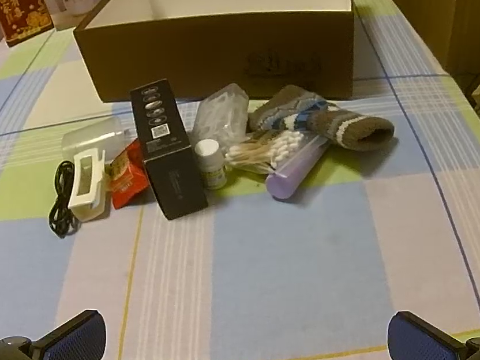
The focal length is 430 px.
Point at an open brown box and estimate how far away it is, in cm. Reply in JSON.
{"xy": [225, 55], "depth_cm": 47.4}
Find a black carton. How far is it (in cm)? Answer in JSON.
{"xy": [168, 153], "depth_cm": 35.8}
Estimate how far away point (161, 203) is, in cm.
39.6
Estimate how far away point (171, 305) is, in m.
0.353
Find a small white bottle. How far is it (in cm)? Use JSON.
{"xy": [211, 164], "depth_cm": 40.7}
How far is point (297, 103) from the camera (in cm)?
46.5
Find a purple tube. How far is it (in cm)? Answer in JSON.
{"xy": [292, 176], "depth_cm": 38.5}
